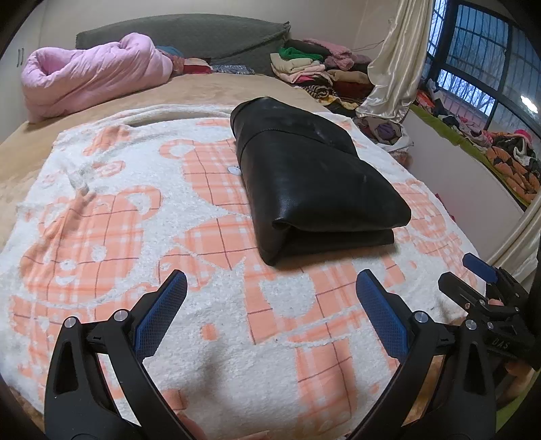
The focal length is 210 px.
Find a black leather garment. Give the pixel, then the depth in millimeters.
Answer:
(314,183), 213 millimeters

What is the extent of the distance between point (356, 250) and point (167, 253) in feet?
0.794

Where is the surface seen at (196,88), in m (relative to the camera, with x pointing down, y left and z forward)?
(-0.633, 0.365, 0.849)

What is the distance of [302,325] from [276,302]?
0.117ft

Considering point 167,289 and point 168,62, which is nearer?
point 167,289

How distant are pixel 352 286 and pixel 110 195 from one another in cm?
36.1

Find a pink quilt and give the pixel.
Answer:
(91, 74)

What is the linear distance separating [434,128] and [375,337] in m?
1.867

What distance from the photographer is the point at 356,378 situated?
0.480 feet

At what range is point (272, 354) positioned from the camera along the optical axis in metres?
0.157

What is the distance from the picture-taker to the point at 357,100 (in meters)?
1.565

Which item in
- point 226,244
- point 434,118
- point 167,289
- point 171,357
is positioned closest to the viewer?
point 167,289

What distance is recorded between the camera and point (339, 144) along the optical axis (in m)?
0.314

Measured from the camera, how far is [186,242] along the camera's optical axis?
0.225m

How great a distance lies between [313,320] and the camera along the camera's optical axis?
0.621 feet

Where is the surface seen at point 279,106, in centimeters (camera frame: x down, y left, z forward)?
(-19.3, -1.6, 33.1)

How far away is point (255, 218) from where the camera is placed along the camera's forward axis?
228mm

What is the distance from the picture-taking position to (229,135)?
17.80 inches

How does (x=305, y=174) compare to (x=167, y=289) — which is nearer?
(x=167, y=289)
